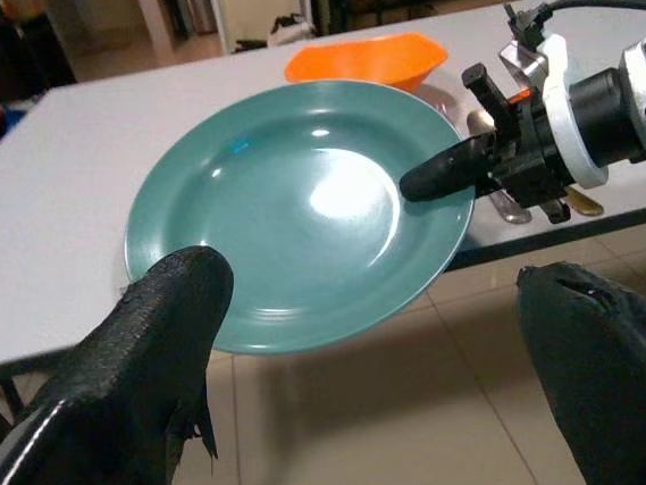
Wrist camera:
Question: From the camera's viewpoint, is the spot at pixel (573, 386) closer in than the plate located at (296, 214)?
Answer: yep

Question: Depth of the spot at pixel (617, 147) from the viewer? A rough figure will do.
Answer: 22 cm

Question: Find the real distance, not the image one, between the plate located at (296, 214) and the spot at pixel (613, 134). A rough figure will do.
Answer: 19 cm

